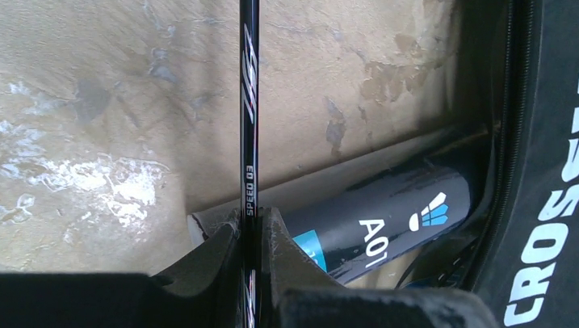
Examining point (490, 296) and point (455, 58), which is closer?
point (455, 58)

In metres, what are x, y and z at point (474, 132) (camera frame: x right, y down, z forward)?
(0.123, -0.021, 0.233)

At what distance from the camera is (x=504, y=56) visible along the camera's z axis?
20.4 cm

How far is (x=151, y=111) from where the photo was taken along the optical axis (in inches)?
6.44

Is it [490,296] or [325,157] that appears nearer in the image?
[325,157]

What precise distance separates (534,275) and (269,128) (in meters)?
0.283

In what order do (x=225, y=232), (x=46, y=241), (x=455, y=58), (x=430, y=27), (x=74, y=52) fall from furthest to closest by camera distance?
(x=455, y=58), (x=430, y=27), (x=46, y=241), (x=74, y=52), (x=225, y=232)

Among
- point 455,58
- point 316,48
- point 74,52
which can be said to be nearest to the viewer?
point 74,52

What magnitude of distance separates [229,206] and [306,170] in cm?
6.1

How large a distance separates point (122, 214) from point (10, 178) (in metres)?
0.051

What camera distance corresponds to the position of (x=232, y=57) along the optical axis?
173 millimetres

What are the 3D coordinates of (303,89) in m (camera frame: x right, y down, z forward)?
(0.008, -0.043, 0.201)

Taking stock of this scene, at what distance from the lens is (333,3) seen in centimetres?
18.8

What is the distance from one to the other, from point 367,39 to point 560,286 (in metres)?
0.313

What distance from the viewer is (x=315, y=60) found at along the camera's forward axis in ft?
0.646

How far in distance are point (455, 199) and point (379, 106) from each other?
0.248 ft

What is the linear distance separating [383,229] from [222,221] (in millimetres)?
84

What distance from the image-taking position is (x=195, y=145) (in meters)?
0.181

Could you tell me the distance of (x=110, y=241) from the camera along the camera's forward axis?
0.179 m

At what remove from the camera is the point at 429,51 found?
238 mm

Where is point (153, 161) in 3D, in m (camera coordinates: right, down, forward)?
(-0.070, -0.001, 0.174)

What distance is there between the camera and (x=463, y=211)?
8.36 inches

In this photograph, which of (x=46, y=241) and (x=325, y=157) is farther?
(x=325, y=157)
